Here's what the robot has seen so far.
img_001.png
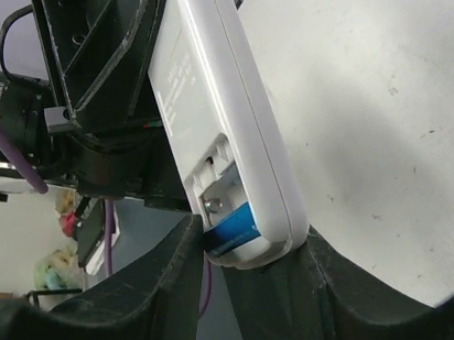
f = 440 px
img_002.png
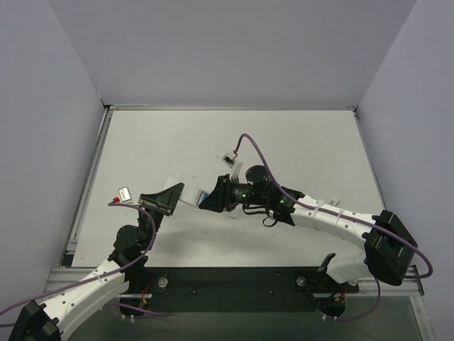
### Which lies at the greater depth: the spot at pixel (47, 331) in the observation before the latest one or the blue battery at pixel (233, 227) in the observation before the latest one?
The blue battery at pixel (233, 227) in the observation before the latest one.

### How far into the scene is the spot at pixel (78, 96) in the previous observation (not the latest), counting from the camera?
0.182 m.

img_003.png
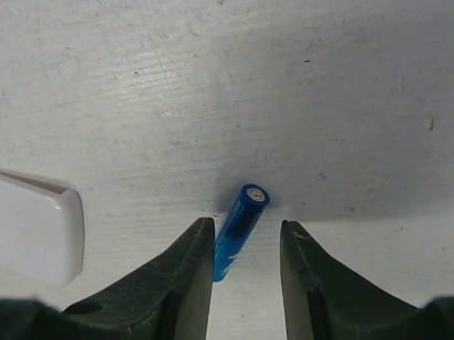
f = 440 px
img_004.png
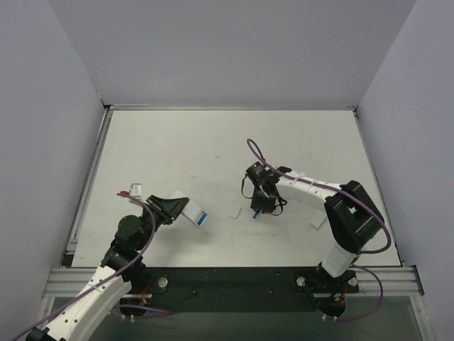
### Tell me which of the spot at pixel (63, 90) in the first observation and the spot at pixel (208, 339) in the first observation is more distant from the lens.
The spot at pixel (208, 339) in the first observation.

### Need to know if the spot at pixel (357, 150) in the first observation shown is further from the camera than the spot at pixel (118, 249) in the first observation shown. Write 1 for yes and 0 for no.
0

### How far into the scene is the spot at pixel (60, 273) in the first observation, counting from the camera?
2.322 m.

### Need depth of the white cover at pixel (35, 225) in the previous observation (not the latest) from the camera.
0.168 m.

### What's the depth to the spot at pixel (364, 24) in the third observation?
0.115 m.

